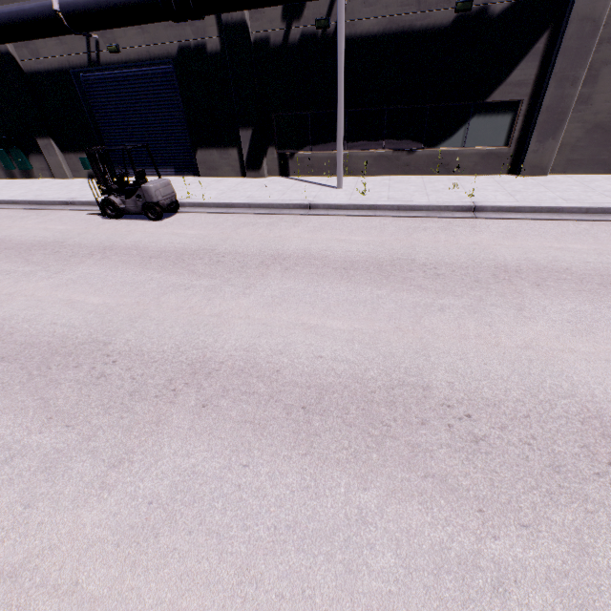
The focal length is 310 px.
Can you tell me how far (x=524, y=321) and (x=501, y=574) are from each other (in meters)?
3.73

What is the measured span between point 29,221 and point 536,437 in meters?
15.6

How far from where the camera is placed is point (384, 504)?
2.88m

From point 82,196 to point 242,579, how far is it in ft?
50.2

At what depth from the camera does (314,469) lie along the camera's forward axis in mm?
3188

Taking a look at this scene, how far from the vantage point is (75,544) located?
9.04ft

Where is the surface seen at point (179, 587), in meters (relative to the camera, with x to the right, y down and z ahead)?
(-1.01, 2.28, 2.47)

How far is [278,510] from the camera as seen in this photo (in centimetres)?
289

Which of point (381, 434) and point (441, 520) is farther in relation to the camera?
point (381, 434)

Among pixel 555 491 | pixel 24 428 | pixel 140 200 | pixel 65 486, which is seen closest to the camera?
pixel 555 491

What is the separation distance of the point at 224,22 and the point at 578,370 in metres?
14.5

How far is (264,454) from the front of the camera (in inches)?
132

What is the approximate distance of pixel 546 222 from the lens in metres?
8.29

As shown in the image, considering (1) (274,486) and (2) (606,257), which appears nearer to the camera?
(1) (274,486)

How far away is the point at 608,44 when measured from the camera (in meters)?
9.26

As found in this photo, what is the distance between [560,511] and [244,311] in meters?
4.80

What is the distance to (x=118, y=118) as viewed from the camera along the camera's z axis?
46.8 ft

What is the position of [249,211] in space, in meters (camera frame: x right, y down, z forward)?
(-1.91, -3.21, 10.43)

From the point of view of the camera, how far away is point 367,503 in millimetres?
2893

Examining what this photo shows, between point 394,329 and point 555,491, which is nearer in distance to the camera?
point 555,491

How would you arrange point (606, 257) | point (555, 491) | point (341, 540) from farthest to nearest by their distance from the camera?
1. point (606, 257)
2. point (555, 491)
3. point (341, 540)

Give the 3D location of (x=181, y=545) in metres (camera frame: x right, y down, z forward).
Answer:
(-1.09, 2.12, 2.70)

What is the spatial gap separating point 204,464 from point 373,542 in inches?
72.1
